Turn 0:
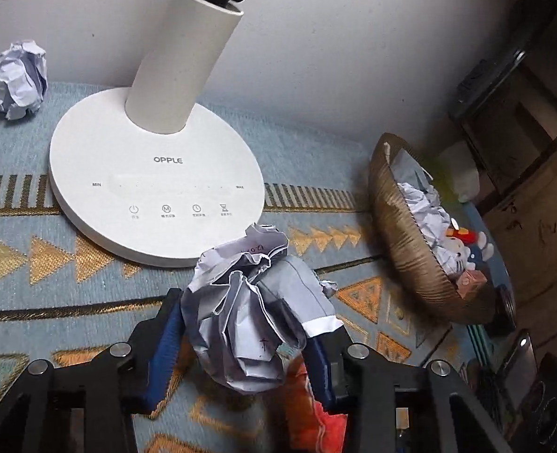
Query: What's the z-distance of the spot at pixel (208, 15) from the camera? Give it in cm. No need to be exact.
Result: 12 centimeters
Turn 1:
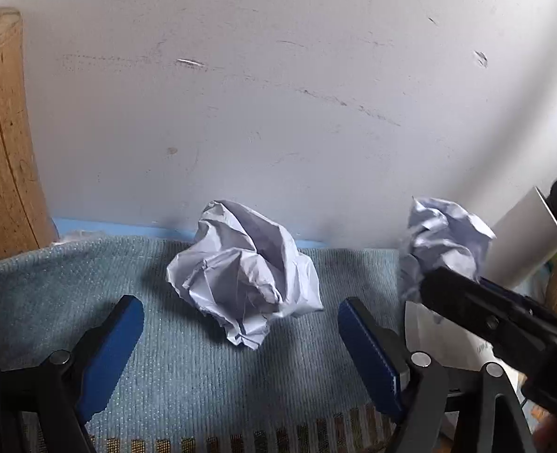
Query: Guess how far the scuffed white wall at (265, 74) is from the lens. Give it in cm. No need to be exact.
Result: 10 centimeters
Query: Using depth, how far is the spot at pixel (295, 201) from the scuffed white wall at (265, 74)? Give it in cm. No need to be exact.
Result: 8 centimeters
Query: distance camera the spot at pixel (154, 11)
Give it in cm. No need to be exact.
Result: 7 centimeters
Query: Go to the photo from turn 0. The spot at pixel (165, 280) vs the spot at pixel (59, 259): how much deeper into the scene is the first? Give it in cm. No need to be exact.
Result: 3 centimeters
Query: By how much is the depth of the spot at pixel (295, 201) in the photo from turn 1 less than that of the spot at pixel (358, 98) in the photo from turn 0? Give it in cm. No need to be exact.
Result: 18 centimeters
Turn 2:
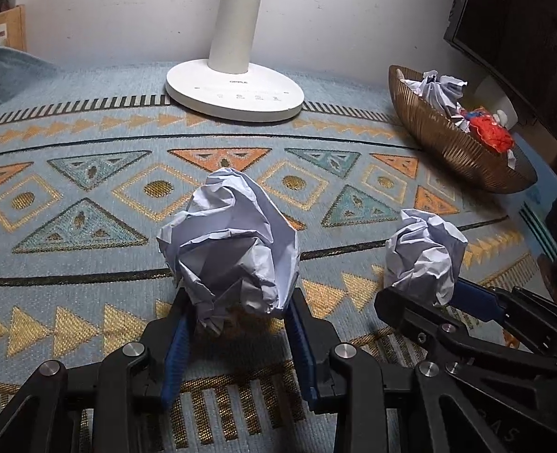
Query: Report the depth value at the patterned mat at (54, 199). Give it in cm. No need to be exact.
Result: 14 centimeters
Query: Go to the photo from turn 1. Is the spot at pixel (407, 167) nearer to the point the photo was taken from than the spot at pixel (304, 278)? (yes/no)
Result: no
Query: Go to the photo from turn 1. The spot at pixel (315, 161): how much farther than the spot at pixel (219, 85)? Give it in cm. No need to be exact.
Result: 4 centimeters
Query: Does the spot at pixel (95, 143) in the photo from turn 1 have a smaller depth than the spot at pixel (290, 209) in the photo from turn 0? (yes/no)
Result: yes
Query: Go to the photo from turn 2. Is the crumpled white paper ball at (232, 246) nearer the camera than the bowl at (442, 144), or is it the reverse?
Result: the crumpled white paper ball
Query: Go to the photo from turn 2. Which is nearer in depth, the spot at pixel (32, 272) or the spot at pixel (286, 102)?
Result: the spot at pixel (32, 272)
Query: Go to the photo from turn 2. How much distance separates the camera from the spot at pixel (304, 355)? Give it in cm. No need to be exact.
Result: 8 centimeters
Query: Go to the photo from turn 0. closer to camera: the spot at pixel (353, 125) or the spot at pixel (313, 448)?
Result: the spot at pixel (313, 448)
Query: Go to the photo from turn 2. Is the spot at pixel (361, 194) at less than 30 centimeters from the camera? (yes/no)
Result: yes
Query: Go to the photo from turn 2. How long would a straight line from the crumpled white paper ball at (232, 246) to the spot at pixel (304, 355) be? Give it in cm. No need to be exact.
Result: 4 centimeters
